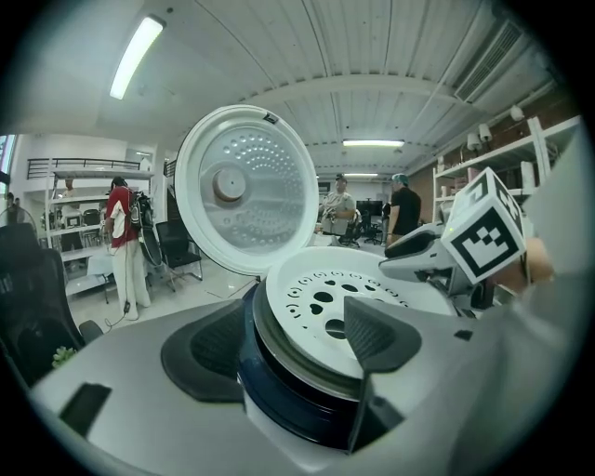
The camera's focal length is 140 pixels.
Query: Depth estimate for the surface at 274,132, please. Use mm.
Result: 214mm
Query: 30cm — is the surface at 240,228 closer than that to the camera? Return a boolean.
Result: True
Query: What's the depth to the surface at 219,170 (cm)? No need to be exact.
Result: 15cm
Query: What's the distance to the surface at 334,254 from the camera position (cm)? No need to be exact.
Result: 17cm
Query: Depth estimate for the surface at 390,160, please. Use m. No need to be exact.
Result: 3.75m
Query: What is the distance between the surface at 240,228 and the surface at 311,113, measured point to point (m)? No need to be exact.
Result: 2.87m
